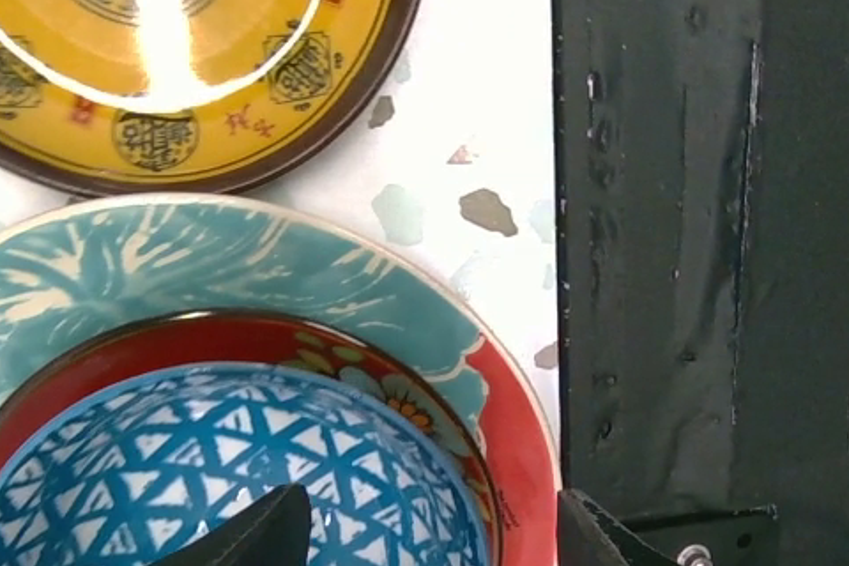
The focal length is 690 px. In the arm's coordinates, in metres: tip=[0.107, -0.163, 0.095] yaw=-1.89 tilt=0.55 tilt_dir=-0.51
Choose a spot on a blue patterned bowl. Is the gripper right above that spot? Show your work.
Blue patterned bowl: pixel (158, 457)
Going straight down, the gripper lands at: (418, 429)
Gap right in the image ≈ -0.069 m
Gap up in the image ≈ -0.007 m
Image right, in the arm's axes = (cos(yaw), sin(yaw)) = (cos(-1.89), sin(-1.89)) = (-0.314, -0.949)
Image up, in the arm's axes = (-sin(yaw), cos(yaw)) = (0.949, -0.314)
Move = gap right · image right + gap up · image up = -0.069 · (-0.314, -0.949) + (-0.007) · (0.949, -0.314) = (0.015, 0.068) m
New position = tip + move = (0.107, -0.163) + (0.015, 0.068) = (0.122, -0.095) m
Length of the move = √(0.015² + 0.068²) = 0.070 m
Lined up (within 0.02 m)? 0.070 ≥ 0.02, so no
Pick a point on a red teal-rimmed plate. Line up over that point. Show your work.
Red teal-rimmed plate: pixel (78, 271)
Going straight down, the gripper lands at: (418, 429)
Gap right in the image ≈ -0.089 m
Gap up in the image ≈ 0.041 m
Image right, in the arm's axes = (cos(yaw), sin(yaw)) = (cos(-1.89), sin(-1.89)) = (-0.314, -0.949)
Image up, in the arm's axes = (-sin(yaw), cos(yaw)) = (0.949, -0.314)
Move = gap right · image right + gap up · image up = -0.089 · (-0.314, -0.949) + 0.041 · (0.949, -0.314) = (0.067, 0.072) m
New position = tip + move = (0.107, -0.163) + (0.067, 0.072) = (0.174, -0.091) m
Length of the move = √(0.067² + 0.072²) = 0.098 m
Lined up before the move (within 0.02 m)? 0.098 ≥ 0.02, so no
